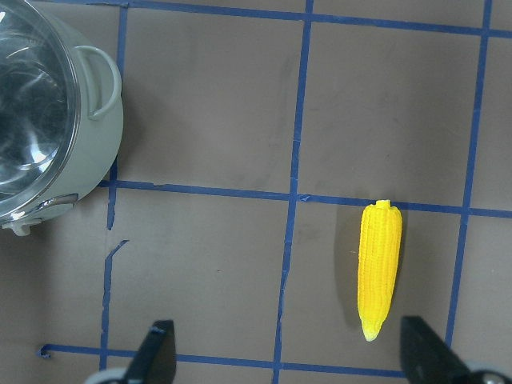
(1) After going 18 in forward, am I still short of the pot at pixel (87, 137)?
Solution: no
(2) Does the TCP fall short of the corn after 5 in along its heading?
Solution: yes
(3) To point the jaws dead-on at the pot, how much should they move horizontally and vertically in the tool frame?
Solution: 7.3 in left and 3.6 in up in the gripper's own frame.
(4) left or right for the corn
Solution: The answer is right.
